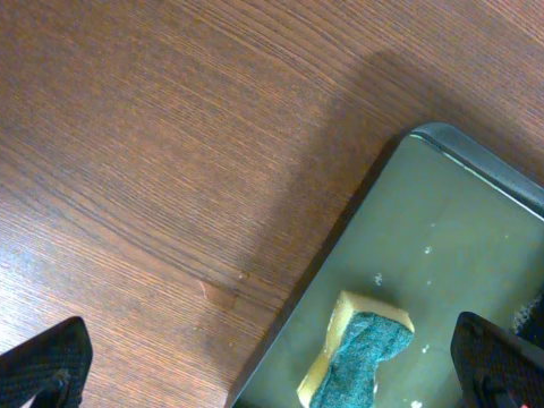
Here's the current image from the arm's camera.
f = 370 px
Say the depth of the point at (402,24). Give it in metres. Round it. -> 0.25 m
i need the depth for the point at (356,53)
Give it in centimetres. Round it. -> 25 cm
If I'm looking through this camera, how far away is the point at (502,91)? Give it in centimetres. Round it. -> 26 cm
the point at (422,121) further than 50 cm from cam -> no
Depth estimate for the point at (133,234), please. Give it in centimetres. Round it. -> 26 cm
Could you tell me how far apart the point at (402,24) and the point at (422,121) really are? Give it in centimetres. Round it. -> 7 cm
